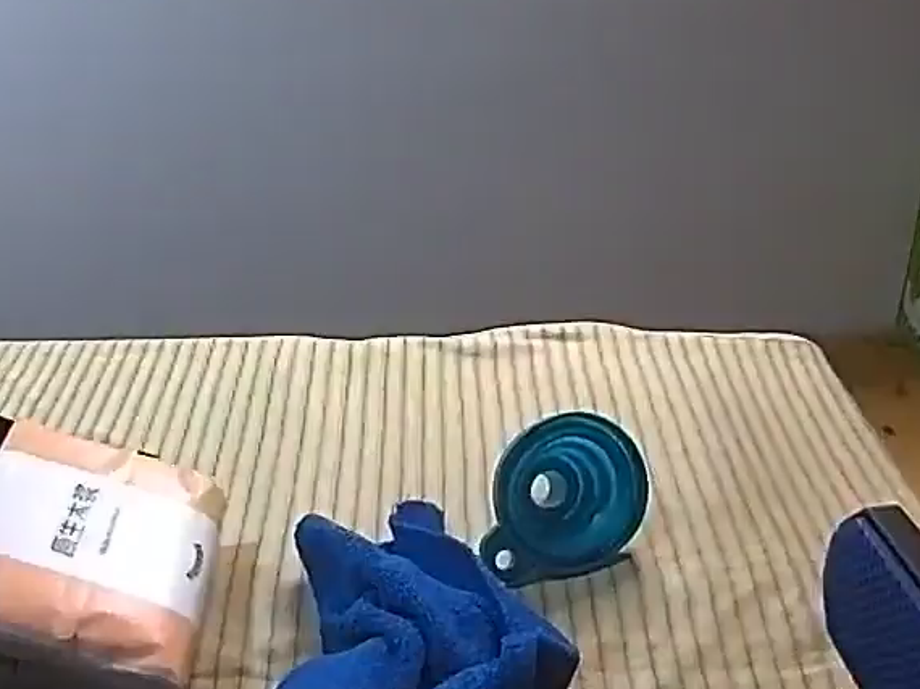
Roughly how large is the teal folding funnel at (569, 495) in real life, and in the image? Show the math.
True span ≈ 6.7 cm
Endpoints: (552, 580), (587, 413)
Apparent span = √((587 − 552)² + (580 − 413)²) = 171 px
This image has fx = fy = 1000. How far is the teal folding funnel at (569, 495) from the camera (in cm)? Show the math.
Depth = focal length × true span / apparent span = 1000 × 6.7 / 171 = 39.2 cm
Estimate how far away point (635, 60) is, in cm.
84.0
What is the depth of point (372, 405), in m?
0.47
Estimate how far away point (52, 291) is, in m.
0.91
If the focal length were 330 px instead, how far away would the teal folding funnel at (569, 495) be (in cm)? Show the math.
Depth = focal length × true span / apparent span = 330 × 6.7 / 171 = 12.9 cm
